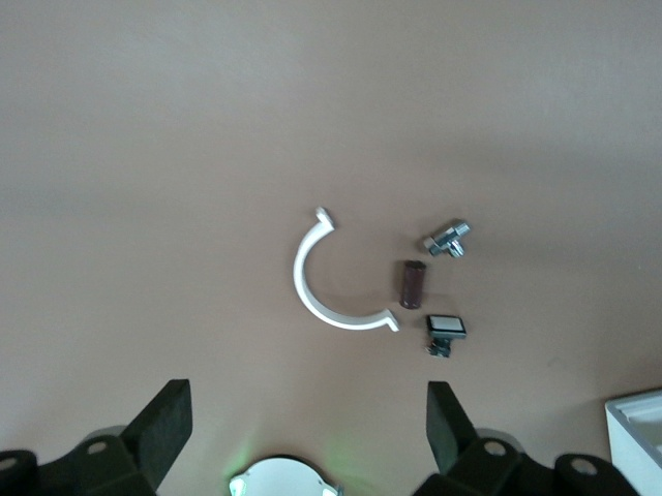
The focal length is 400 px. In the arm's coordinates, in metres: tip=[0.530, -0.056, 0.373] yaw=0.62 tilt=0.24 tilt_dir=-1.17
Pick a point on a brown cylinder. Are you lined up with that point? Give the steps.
Brown cylinder: pixel (415, 268)
Going straight down, the gripper lands at: (340, 206)
Error right in the picture ~ 0.096 m
Error up in the picture ~ -0.077 m
Picture right, in the arm's axes = (cos(yaw), sin(yaw)) = (cos(0.62), sin(0.62)) = (0.814, 0.581)
Picture up, in the arm's axes = (-sin(yaw), cos(yaw)) = (-0.581, 0.814)
Move = error right * picture right + error up * picture up = 0.096 * (0.814, 0.581) + (-0.077) * (-0.581, 0.814) = (0.123, -0.007) m
Target = tip + move = (0.530, -0.056) + (0.123, -0.007) = (0.653, -0.063) m
Distance to move = sqrt(0.123**2 + (-0.007)**2) = 0.123 m
Lined up (within 0.02 m)? 0.123 >= 0.02, so no
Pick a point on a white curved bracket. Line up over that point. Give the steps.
White curved bracket: pixel (380, 319)
Going straight down, the gripper lands at: (340, 206)
Error right in the picture ~ 0.052 m
Error up in the picture ~ -0.155 m
Picture right, in the arm's axes = (cos(yaw), sin(yaw)) = (cos(0.62), sin(0.62)) = (0.814, 0.581)
Picture up, in the arm's axes = (-sin(yaw), cos(yaw)) = (-0.581, 0.814)
Move = error right * picture right + error up * picture up = 0.052 * (0.814, 0.581) + (-0.155) * (-0.581, 0.814) = (0.132, -0.096) m
Target = tip + move = (0.530, -0.056) + (0.132, -0.096) = (0.662, -0.152) m
Distance to move = sqrt(0.132**2 + (-0.096)**2) = 0.163 m
Lined up before the move (within 0.02 m)? 0.163 >= 0.02, so no
